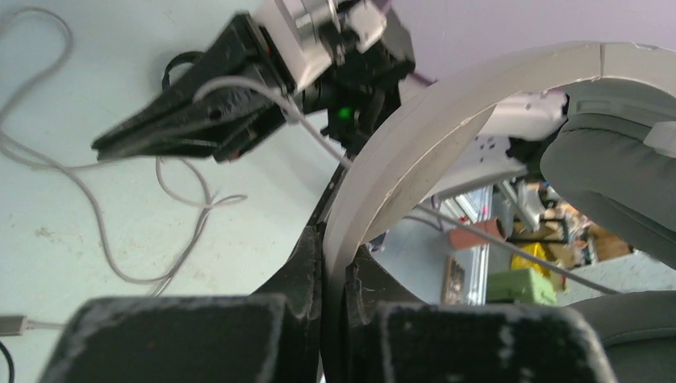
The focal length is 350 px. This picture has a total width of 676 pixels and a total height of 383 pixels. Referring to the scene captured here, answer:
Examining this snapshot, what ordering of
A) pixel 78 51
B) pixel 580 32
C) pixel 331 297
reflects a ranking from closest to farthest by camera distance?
pixel 331 297 → pixel 78 51 → pixel 580 32

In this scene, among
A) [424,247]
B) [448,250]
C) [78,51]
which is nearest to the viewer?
[78,51]

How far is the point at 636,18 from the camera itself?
0.572m

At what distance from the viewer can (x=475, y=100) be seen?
0.089m

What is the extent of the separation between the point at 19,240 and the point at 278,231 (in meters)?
0.318

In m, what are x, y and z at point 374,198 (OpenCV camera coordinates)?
(0.010, 0.002, 0.094)

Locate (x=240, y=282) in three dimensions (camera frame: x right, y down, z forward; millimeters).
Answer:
(-140, 131, 500)

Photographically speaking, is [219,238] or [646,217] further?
[219,238]

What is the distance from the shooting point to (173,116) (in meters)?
0.227

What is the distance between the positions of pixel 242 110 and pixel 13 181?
0.308 meters

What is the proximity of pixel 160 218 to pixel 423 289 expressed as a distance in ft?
1.974

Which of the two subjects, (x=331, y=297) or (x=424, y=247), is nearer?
(x=331, y=297)

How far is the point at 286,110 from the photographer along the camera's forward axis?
0.761ft

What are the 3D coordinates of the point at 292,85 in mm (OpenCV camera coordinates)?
(-31, -71, 235)

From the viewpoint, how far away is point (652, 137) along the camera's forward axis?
0.355 feet

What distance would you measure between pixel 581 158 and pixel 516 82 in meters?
0.060

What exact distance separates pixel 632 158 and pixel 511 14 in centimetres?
65.0

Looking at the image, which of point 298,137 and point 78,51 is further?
point 298,137

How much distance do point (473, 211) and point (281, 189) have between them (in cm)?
76.7

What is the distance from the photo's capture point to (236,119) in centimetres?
24.0

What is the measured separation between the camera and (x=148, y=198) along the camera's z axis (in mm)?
449

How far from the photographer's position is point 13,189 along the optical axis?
0.358 metres

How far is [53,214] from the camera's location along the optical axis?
0.375 metres
